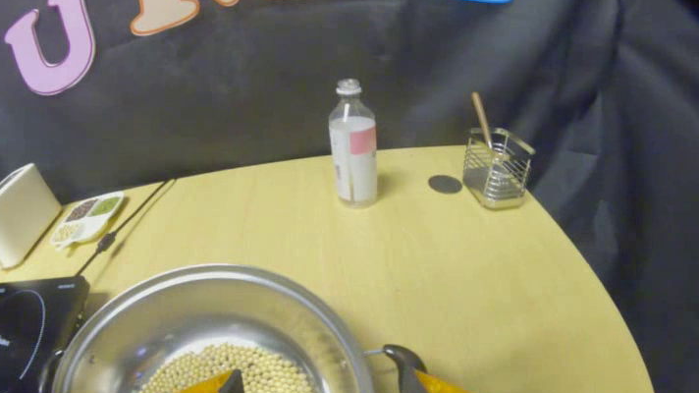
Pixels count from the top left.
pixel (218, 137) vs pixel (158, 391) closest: pixel (158, 391)
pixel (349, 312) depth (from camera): 11.8 inches
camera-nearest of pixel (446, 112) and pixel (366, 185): pixel (366, 185)
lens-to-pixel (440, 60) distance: 19.7 inches
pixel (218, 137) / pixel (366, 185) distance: 12.3 inches
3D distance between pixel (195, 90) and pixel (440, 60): 17.0 inches
